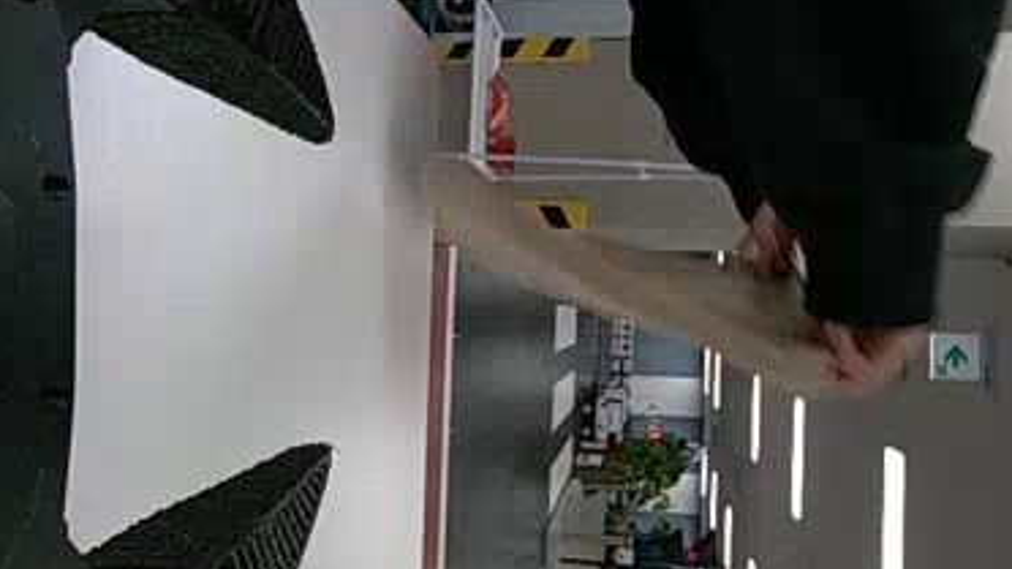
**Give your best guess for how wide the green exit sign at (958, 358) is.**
Approximately 0.24 meters

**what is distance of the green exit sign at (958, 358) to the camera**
Approximately 2.82 meters

